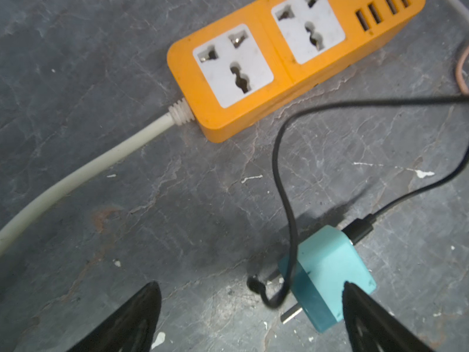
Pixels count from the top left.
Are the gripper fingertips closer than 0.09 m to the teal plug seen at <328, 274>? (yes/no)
Yes.

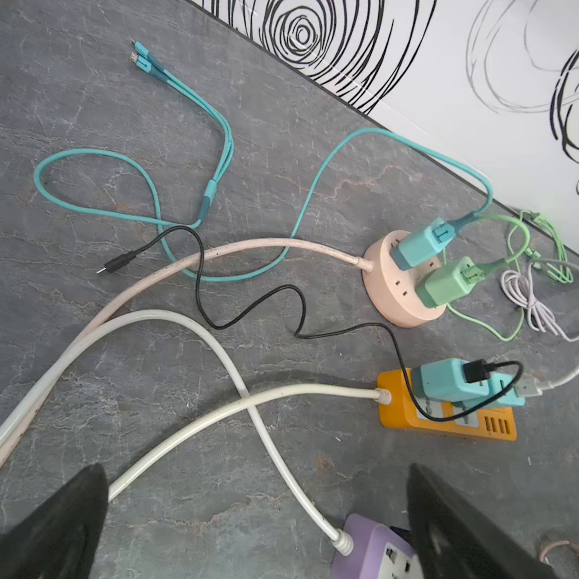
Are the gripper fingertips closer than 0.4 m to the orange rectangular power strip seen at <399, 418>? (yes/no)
Yes.

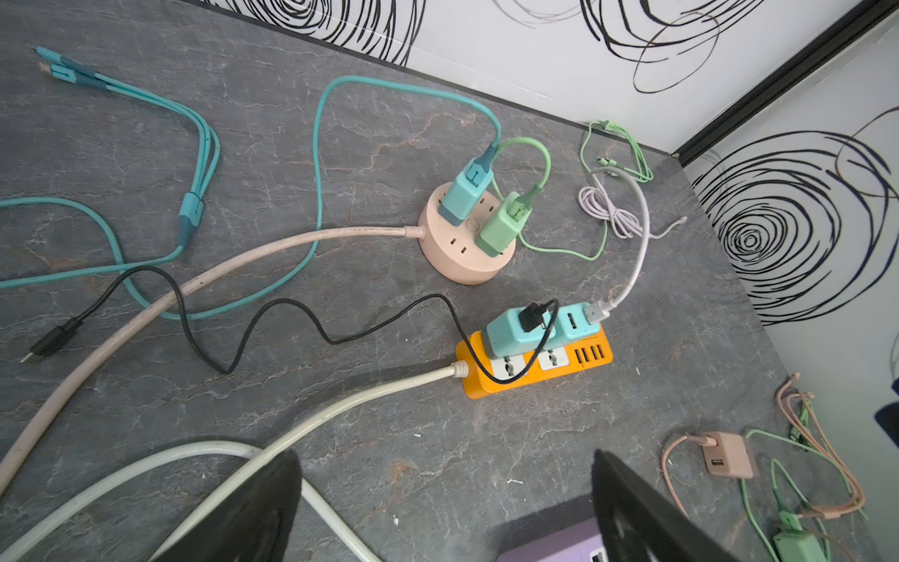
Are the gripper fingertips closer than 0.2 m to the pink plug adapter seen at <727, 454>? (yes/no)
No.

